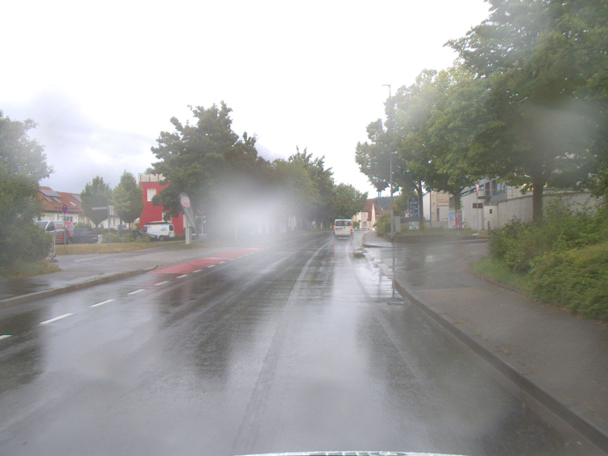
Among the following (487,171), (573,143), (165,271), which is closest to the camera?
(573,143)

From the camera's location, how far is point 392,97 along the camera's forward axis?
44713 mm

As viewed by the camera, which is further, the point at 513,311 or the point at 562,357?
the point at 513,311

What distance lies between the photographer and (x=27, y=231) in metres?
16.8

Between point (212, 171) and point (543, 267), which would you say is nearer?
point (543, 267)

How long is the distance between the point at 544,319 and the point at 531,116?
729 cm

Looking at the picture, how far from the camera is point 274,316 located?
1020cm

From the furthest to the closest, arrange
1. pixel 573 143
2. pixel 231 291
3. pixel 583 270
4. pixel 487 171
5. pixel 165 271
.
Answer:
1. pixel 231 291
2. pixel 165 271
3. pixel 487 171
4. pixel 573 143
5. pixel 583 270

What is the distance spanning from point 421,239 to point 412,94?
36.4 feet

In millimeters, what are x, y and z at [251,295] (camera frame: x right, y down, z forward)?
(-3568, 4364, 41810)

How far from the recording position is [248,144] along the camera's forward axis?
47.7m

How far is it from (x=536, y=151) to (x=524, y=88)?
63.6 inches

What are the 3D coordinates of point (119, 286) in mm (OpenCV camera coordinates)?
(-4665, 1403, 15683)

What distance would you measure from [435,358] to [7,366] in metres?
12.7

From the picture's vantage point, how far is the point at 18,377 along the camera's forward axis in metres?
16.0

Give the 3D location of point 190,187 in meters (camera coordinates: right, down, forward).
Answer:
(-7.47, -2.57, 40.75)

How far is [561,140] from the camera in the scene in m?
15.9

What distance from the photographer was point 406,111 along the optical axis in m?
42.7

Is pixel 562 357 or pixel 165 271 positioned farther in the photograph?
pixel 165 271

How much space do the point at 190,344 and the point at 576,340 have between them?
15.7 ft

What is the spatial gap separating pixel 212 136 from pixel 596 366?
3831 centimetres

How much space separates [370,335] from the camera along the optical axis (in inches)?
335

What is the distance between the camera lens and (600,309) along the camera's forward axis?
338 inches
